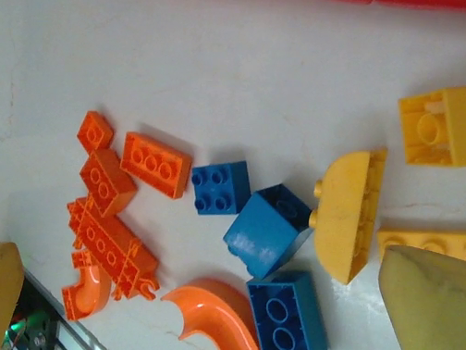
Suppose the yellow legos gets flicked horizontally so it crosses the whole picture before leaving. Does it go right or left? left
Is the horizontal gap from the yellow legos to the left edge bigger than half the image width? yes
